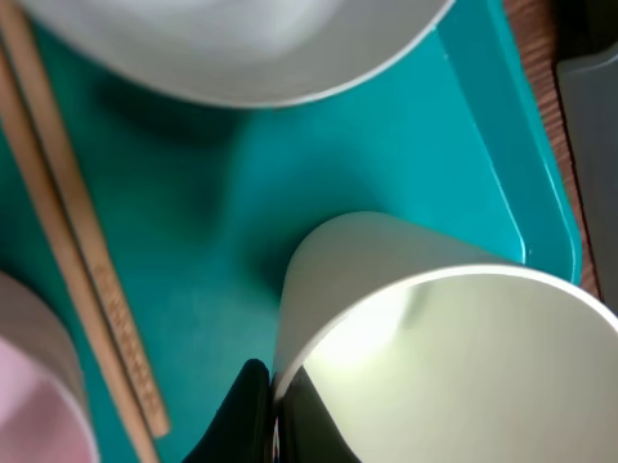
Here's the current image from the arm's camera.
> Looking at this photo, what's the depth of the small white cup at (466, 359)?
13.7 cm.
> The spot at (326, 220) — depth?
15.9 cm.
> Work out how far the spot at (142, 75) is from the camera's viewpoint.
8.0 cm.
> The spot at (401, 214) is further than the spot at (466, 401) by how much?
3.9 cm.
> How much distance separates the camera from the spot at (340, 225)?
14.6 cm.
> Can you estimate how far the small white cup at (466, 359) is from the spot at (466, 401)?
1.3 cm.
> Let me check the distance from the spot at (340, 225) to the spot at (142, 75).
8.4 cm.
